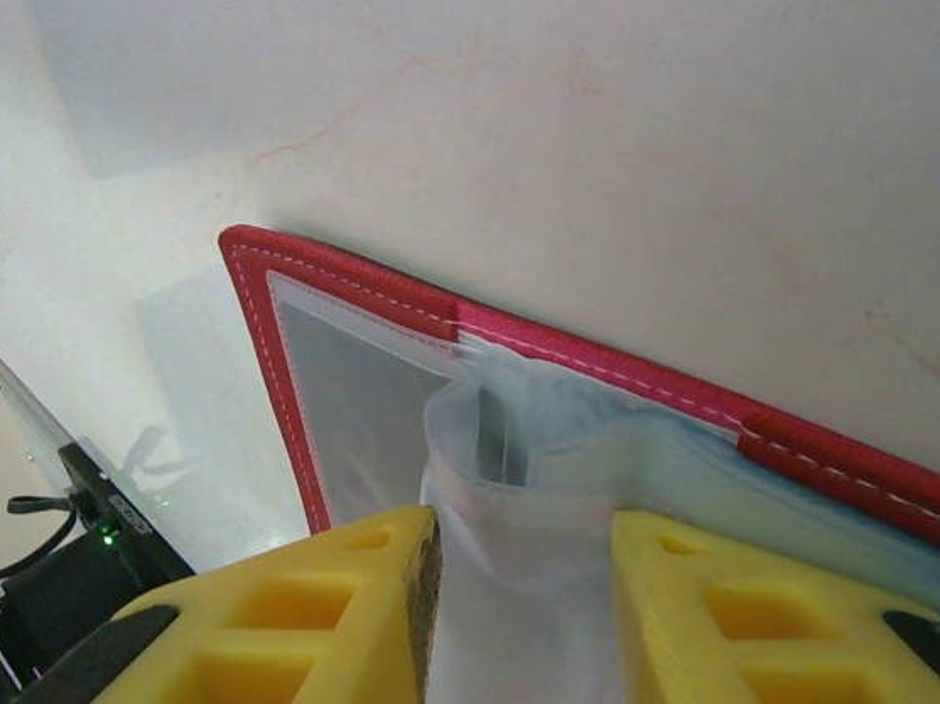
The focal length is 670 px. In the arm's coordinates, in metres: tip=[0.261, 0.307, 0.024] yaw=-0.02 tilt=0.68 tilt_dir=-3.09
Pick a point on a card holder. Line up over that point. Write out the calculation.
Card holder: at (345, 287)
Going straight down, the gripper lands at: (536, 527)
Gap right in the picture ≈ -0.046 m
Gap up in the picture ≈ 0.021 m
Picture right, in the arm's axes = (cos(yaw), sin(yaw)) = (cos(-0.02), sin(-0.02)) = (1.000, -0.020)
Picture up, in the arm's axes = (-sin(yaw), cos(yaw)) = (0.020, 1.000)
Move = gap right × picture right + gap up × picture up = -0.046 × (1.000, -0.020) + 0.021 × (0.020, 1.000) = (-0.046, 0.022) m
Goal = tip + move = (0.261, 0.307) + (-0.046, 0.022) = (0.215, 0.329) m
Length of the move = √((-0.046)² + 0.022²) = 0.051 m
Lined up to begin with (within 0.02 m)? 0.051 ≥ 0.02, so no
